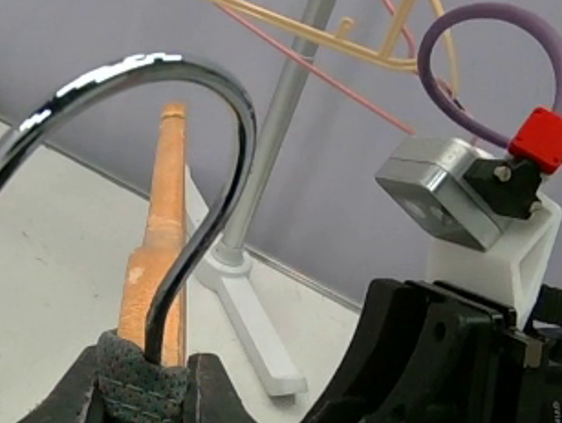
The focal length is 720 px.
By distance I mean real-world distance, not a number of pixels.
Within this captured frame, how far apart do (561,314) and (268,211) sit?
0.599 m

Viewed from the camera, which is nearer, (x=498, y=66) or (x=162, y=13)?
(x=498, y=66)

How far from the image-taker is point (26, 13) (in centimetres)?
90.0

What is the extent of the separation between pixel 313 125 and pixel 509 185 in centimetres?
57.8

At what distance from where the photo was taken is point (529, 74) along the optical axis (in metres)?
0.738

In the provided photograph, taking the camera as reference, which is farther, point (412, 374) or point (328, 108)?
point (328, 108)

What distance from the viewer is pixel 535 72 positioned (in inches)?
28.98

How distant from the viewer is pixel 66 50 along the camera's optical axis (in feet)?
2.948

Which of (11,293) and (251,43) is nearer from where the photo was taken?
(11,293)

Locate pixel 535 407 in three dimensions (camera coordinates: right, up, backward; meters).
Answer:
(0.087, -0.068, -0.255)

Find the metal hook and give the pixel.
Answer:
(43, 123)

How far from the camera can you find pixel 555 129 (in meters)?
0.252

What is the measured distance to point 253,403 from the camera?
0.636 meters

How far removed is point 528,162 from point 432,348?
0.071 m

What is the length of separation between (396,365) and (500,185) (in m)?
0.081

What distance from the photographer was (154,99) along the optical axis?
87.9 centimetres

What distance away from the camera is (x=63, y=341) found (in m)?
0.612

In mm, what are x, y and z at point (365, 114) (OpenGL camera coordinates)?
(87, 102, -809)
